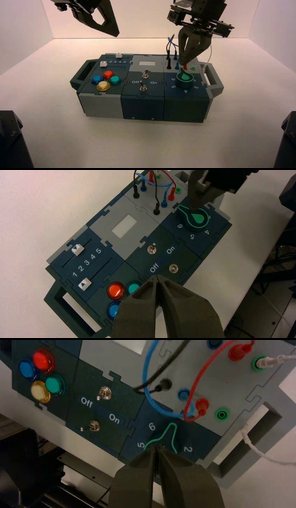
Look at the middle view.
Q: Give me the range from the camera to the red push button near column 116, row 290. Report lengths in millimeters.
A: Around 257 millimeters.
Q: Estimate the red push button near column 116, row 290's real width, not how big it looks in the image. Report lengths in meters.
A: Roughly 0.032 meters.
